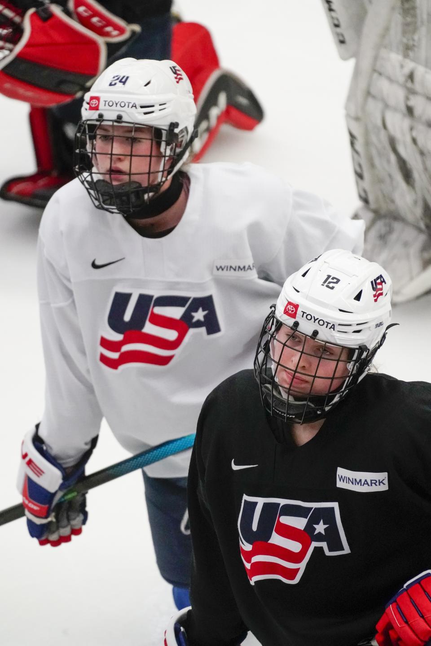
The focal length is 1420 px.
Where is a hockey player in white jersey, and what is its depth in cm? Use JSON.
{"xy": [154, 294], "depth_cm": 281.9}
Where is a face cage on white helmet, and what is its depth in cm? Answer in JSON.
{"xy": [291, 394], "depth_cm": 237.6}
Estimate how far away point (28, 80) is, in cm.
436.3
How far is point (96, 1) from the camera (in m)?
4.33
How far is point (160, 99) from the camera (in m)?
2.71
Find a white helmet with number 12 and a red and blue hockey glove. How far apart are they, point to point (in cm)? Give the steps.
White helmet with number 12: at (322, 334), depth ≈ 234.7 cm
Red and blue hockey glove: at (48, 493), depth ≈ 303.8 cm
Difference in the image plane ≈ 63.5 cm
Depth difference = 303.8 - 234.7 = 69.1 cm
Total distance = √(difference in the image plane² + depth difference²) = √(63.5² + 69.1²) = 93.8 cm
